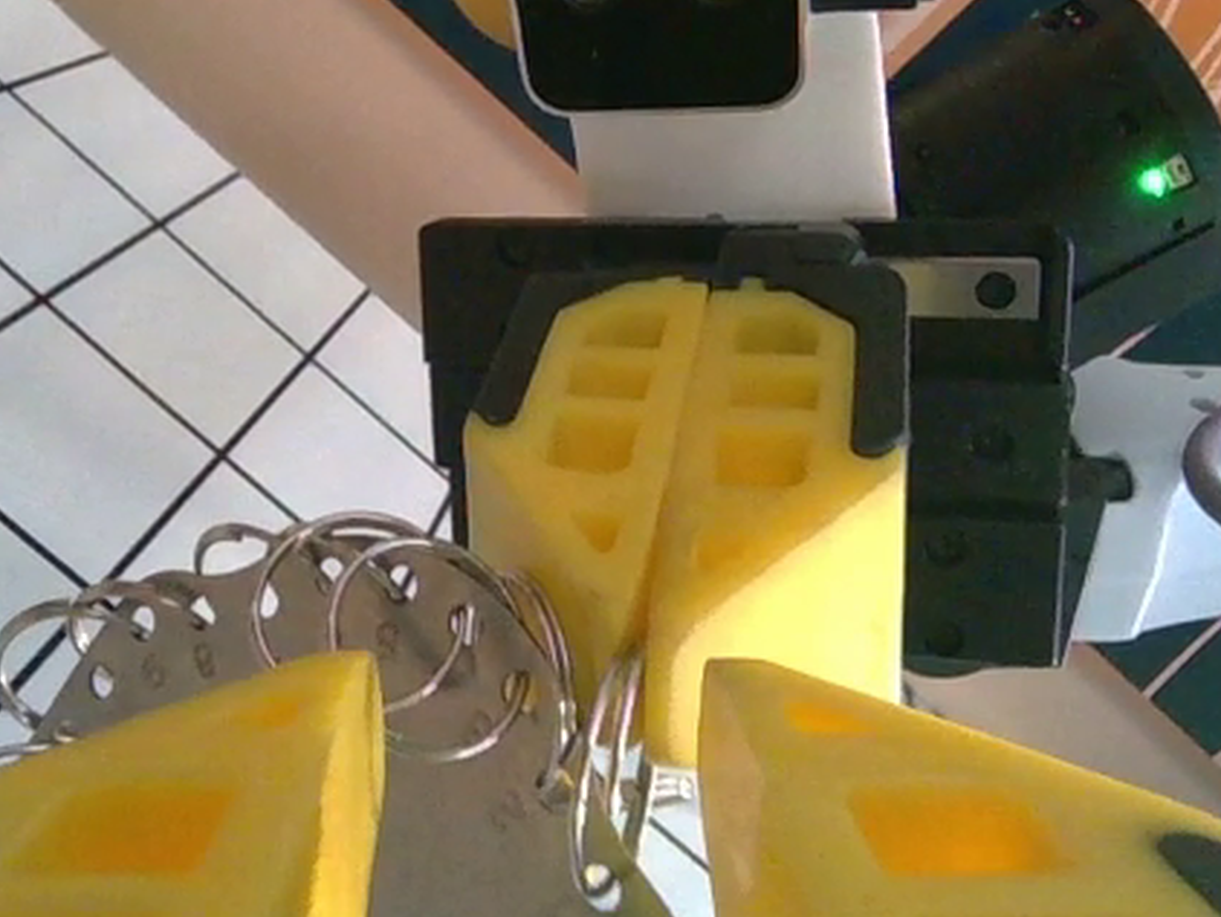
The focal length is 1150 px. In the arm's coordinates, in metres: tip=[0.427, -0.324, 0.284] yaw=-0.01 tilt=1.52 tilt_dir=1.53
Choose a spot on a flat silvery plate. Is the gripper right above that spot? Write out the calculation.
Flat silvery plate: at (470, 866)
Going straight down, the gripper lands: below the image
Gap right in the image ≈ 0.012 m
Gap up in the image ≈ 0.005 m
Image right, in the arm's axes = (cos(yaw), sin(yaw)) = (cos(-0.01), sin(-0.01)) = (1.000, -0.010)
Image up, in the arm's axes = (-sin(yaw), cos(yaw)) = (0.010, 1.000)
Move = gap right × image right + gap up × image up = 0.012 × (1.000, -0.010) + 0.005 × (0.010, 1.000) = (0.012, 0.005) m
New position = tip + move = (0.427, -0.324) + (0.012, 0.005) = (0.439, -0.319) m
Distance to move = √(0.012² + 0.005²) = 0.013 m
Lined up (within 0.02 m)? 0.013 < 0.02, so yes
